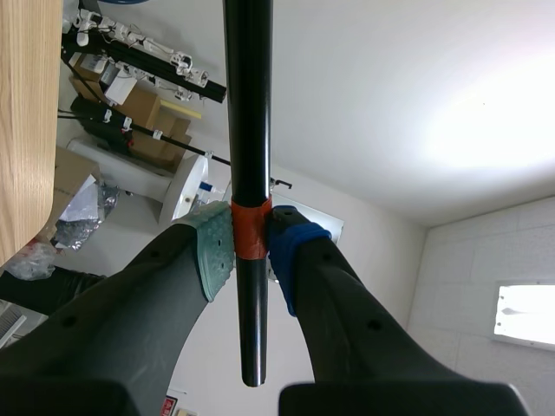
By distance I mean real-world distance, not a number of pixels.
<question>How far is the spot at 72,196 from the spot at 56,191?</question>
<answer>As the crow flies, the spot at 72,196 to the spot at 56,191 is 0.07 m.</answer>
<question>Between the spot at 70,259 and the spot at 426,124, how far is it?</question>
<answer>The direct distance between the spot at 426,124 and the spot at 70,259 works out to 2.24 m.</answer>
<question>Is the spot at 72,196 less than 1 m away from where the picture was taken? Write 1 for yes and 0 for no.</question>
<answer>0</answer>
